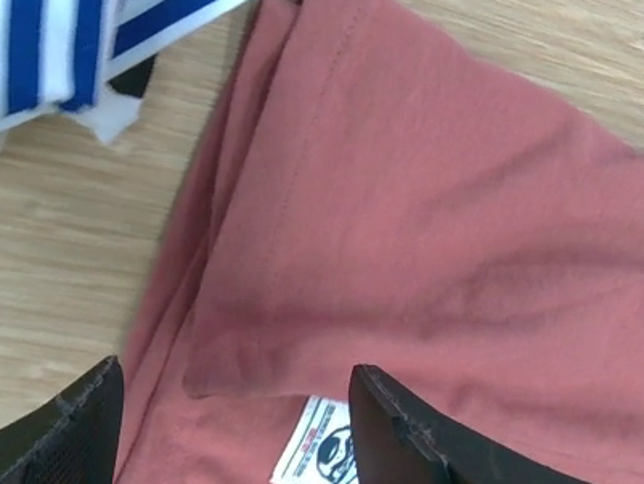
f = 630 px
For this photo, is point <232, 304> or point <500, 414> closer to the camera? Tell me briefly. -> Point <232, 304>, by the look of it.
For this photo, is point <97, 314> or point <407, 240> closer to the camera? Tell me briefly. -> Point <97, 314>, by the look of it.
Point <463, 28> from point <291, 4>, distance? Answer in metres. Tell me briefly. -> My estimate is 0.059m.
